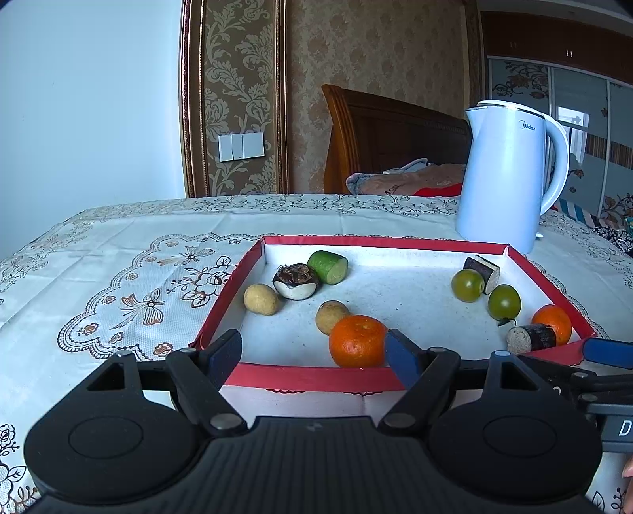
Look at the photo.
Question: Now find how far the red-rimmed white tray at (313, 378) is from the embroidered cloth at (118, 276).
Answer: ~29.8 centimeters

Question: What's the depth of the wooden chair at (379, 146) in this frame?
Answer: 134.0 centimeters, roughly.

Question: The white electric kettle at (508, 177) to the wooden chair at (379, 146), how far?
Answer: My estimate is 107.4 centimeters.

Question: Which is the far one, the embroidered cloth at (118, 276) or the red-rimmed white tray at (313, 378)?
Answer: The embroidered cloth is the more distant one.

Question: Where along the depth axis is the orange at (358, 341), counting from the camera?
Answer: Estimated at 18.9 centimeters.

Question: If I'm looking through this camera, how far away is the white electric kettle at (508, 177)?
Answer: Roughly 36.1 centimeters from the viewpoint.

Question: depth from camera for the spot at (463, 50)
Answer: Somewhere near 196.2 centimeters.

